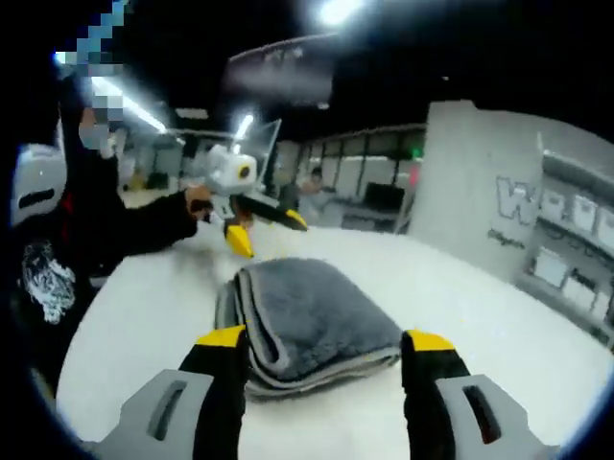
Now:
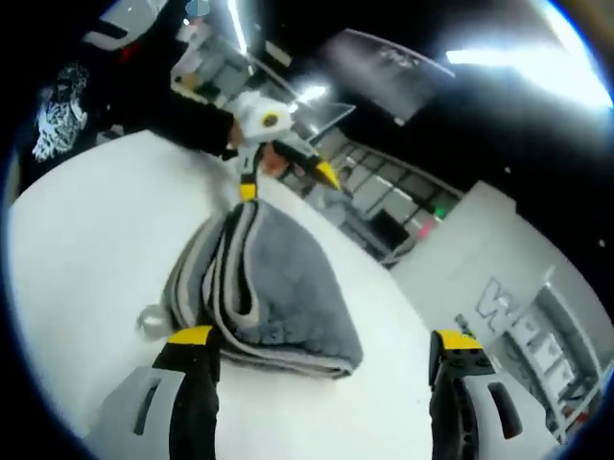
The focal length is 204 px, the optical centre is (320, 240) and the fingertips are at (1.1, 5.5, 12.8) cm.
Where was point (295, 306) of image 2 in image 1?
[319, 330]
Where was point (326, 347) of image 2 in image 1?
[362, 346]
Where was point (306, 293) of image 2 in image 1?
[326, 312]
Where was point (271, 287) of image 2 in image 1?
[292, 326]
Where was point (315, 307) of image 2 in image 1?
[339, 318]
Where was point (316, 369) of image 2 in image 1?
[367, 366]
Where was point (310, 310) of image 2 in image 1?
[335, 324]
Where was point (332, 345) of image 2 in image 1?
[367, 342]
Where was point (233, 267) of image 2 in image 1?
[254, 327]
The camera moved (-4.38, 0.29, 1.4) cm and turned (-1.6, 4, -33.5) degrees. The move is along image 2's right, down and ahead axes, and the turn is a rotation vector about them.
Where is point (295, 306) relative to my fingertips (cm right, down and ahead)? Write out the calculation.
Match in image 1: (319, 330)
Lens distortion: too large to triangulate
Depth by eye ≈ 15.5 cm
Right of the camera ≈ -2.1 cm
Down from the camera ≈ 5.3 cm
From the fingertips = (right, down, depth) - fingertips = (-2.1, 5.3, 15.5) - (1.1, 5.5, 12.8) = (-3.2, -0.2, 2.7) cm
Between the fingers? no
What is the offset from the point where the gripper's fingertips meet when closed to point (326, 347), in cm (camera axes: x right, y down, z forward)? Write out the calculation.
Match in image 1: (362, 346)
Lens distortion: too large to triangulate
Depth by eye ≈ 14.8 cm
Right of the camera ≈ 0.5 cm
Down from the camera ≈ 8.7 cm
From the fingertips = (right, down, depth) - fingertips = (0.5, 8.7, 14.8) - (1.1, 5.5, 12.8) = (-0.6, 3.2, 2.0) cm
Between the fingers? no
